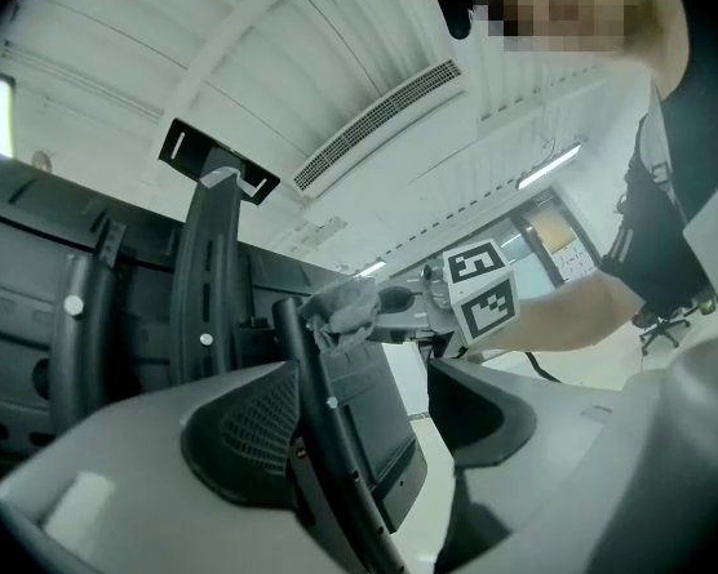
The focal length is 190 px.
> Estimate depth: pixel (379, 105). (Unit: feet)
Roughly 3.0 feet.
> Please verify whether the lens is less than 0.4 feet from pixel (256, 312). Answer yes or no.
No.
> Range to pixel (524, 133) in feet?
Roughly 5.0 feet.
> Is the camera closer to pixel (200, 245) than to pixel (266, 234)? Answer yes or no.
Yes.
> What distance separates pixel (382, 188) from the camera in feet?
Roughly 5.1 feet.
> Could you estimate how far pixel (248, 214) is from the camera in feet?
Roughly 5.6 feet.
